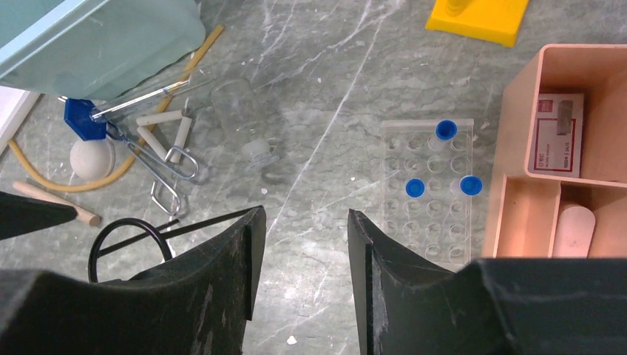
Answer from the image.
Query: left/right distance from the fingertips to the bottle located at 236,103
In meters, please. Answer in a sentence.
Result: The lateral shift required before the jaws line up with the bottle located at 236,103 is 0.084 meters left.
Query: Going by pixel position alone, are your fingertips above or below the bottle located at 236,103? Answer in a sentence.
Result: The fingertips appear below the bottle located at 236,103 in the shot.
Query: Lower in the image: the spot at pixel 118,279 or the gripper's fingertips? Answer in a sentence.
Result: In the image, the spot at pixel 118,279 appears lower than the gripper's fingertips.
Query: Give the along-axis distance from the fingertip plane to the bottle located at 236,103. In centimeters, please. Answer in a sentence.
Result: Along where the gripper points, the separation between its tips and the bottle located at 236,103 is 19.9 centimeters.
